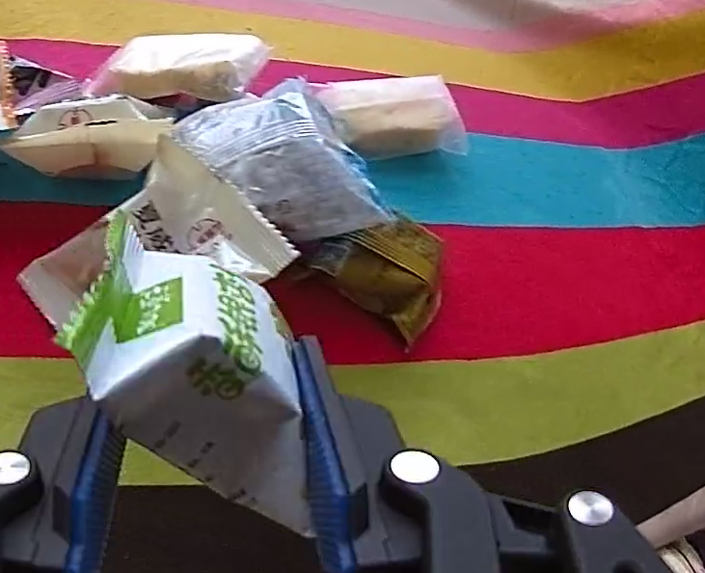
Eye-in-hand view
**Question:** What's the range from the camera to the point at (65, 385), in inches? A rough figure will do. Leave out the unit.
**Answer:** 7

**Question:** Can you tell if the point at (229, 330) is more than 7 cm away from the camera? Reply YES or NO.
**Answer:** YES.

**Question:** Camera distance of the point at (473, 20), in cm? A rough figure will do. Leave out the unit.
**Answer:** 41

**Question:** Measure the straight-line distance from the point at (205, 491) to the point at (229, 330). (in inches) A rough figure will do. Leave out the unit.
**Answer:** 4

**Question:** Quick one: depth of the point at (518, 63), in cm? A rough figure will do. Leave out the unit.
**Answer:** 39

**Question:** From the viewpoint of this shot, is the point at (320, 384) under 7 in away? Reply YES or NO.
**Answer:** YES.

